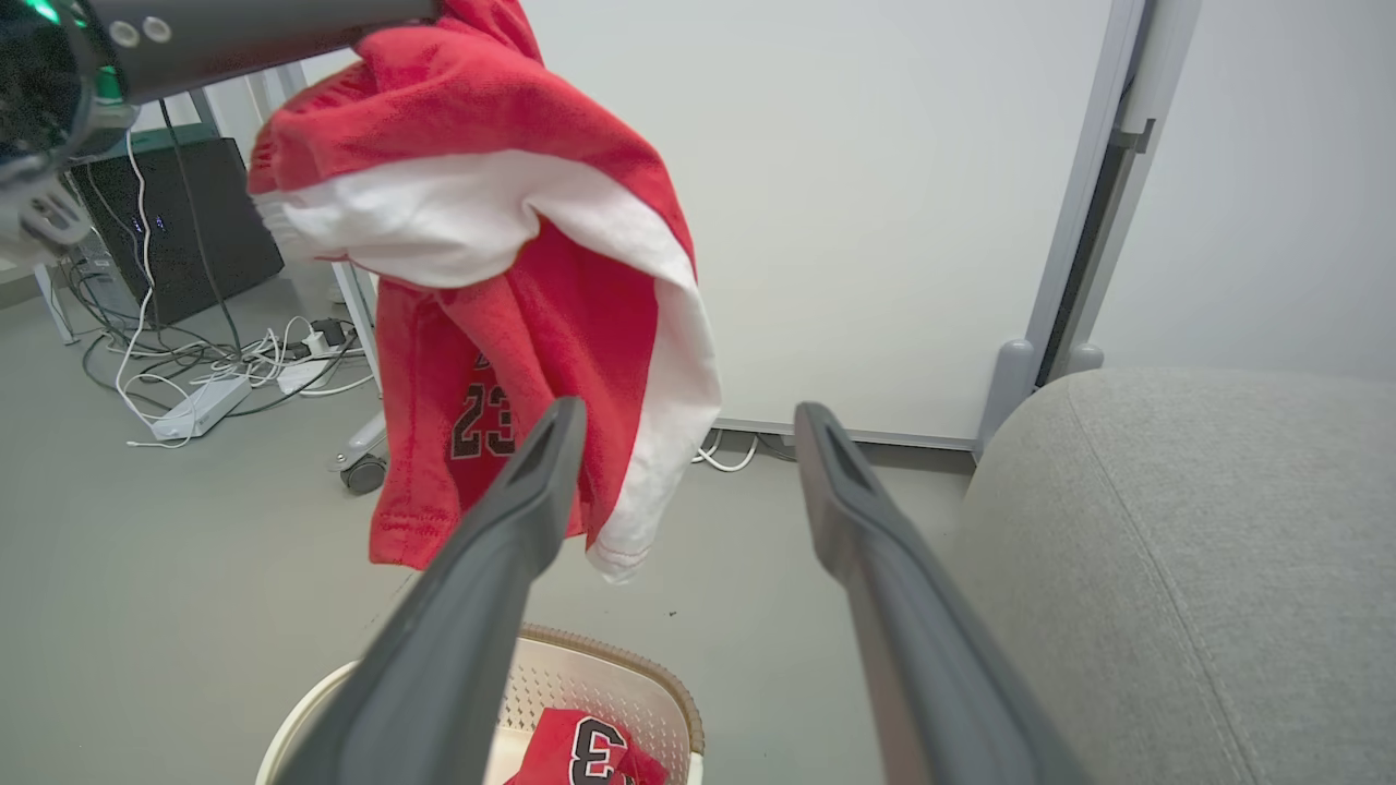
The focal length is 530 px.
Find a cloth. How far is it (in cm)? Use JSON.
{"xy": [453, 176], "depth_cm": 11.9}
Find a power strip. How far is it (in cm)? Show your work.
Location: (196, 415)
Endpoints: (162, 439), (245, 378)
Size in the image = √((245 − 162)² + (439 − 378)²) = 103 px
Physical size ≈ 19.8 cm
Distance = focal length × physical size / size in the image = 530 × 19.8 / 103 = 101.9 cm
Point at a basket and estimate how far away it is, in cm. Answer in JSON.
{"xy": [569, 672], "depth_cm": 44.5}
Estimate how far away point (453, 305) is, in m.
0.134
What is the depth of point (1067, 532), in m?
0.313
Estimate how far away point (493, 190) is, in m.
0.125
